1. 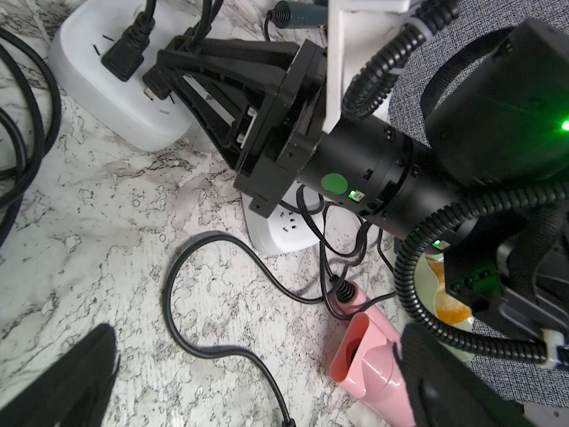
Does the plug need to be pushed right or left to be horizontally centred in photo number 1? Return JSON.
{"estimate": "right"}
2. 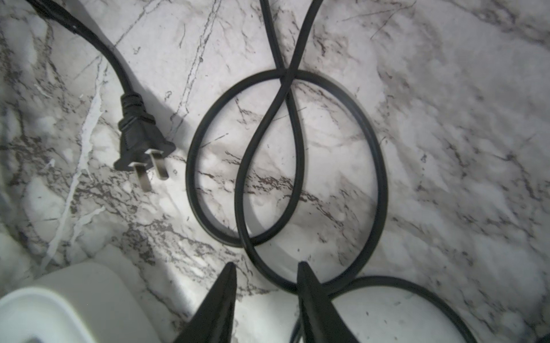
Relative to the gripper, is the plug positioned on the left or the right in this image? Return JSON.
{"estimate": "left"}
